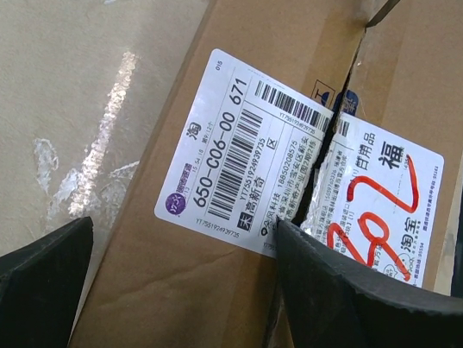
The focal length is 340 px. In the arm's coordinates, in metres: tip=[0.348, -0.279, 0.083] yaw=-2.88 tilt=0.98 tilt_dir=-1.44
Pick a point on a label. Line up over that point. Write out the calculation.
Label: at (247, 149)
Going straight down, the gripper lands at: (181, 227)
Offset right in the image ~ 0.025 m
Offset up in the image ~ 0.033 m
Image right, in the arm's axes = (cos(yaw), sin(yaw)) = (cos(-2.88), sin(-2.88)) = (-0.966, -0.259)
Image up, in the arm's axes = (-sin(yaw), cos(yaw)) = (0.259, -0.966)
Move = offset right * image right + offset up * image up = 0.025 * (-0.966, -0.259) + 0.033 * (0.259, -0.966) = (-0.016, -0.038) m
New position = tip + move = (0.348, -0.279) + (-0.016, -0.038) = (0.332, -0.317) m
Distance to move = sqrt((-0.016)**2 + (-0.038)**2) = 0.041 m
Already lined up (within 0.02 m)? 0.041 >= 0.02, so no
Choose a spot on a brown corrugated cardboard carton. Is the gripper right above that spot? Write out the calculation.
Brown corrugated cardboard carton: at (178, 305)
Going straight down, the gripper lands at: (181, 227)
Offset right in the image ~ -0.003 m
Offset up in the image ~ -0.028 m
Image right, in the arm's axes = (cos(yaw), sin(yaw)) = (cos(-2.88), sin(-2.88)) = (-0.966, -0.259)
Image up, in the arm's axes = (-sin(yaw), cos(yaw)) = (0.259, -0.966)
Move = offset right * image right + offset up * image up = -0.003 * (-0.966, -0.259) + (-0.028) * (0.259, -0.966) = (-0.004, 0.028) m
New position = tip + move = (0.348, -0.279) + (-0.004, 0.028) = (0.344, -0.251) m
Distance to move = sqrt((-0.004)**2 + 0.028**2) = 0.028 m
Lined up (within 0.02 m)? 0.028 >= 0.02, so no
